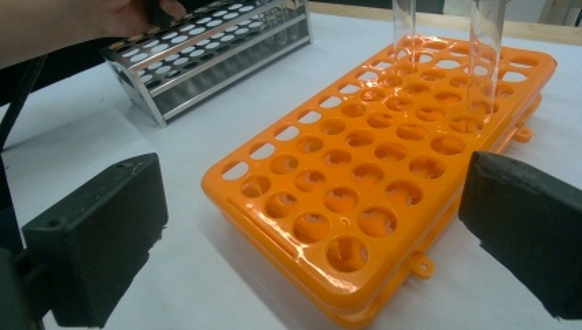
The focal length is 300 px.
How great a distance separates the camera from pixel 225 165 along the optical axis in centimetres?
19.2

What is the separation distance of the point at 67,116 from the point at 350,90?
0.377 metres

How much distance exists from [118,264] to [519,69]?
0.865 feet

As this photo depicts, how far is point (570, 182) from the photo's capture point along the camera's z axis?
0.640 feet

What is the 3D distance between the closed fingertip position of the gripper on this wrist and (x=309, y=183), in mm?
63

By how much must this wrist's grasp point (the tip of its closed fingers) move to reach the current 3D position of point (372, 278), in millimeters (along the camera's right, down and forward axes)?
(25, 41, 11)

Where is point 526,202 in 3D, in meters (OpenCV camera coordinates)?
(0.053, 0.009, 0.067)

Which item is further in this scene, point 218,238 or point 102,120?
point 102,120

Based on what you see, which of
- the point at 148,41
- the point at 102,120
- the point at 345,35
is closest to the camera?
the point at 148,41

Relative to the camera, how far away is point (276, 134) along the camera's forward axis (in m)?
0.211

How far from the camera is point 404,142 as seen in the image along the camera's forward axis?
0.582 feet

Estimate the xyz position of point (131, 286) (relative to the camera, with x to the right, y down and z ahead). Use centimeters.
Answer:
(-10.5, 8.1, 19.6)

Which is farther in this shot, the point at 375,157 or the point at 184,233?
the point at 184,233

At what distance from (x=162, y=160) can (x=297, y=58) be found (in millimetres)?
222

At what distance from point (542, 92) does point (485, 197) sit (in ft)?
0.869

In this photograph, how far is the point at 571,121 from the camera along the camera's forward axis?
0.764ft

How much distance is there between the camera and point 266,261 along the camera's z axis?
0.632 ft

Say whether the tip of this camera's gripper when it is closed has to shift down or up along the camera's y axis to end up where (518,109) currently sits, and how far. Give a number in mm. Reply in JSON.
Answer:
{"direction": "up", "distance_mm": 41}

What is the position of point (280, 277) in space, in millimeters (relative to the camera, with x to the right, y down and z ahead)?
(-6, 69, 184)

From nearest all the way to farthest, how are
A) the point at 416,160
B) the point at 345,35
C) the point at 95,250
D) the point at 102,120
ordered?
the point at 95,250, the point at 416,160, the point at 102,120, the point at 345,35

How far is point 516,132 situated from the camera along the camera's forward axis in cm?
21.1

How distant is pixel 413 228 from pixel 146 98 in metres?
0.286

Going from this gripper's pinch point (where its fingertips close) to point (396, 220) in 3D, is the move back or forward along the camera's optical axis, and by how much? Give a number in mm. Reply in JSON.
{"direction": "forward", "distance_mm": 29}

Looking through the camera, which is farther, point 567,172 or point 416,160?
point 567,172

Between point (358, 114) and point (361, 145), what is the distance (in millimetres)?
30

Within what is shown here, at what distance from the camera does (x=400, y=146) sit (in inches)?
6.96

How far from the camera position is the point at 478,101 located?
18.2cm
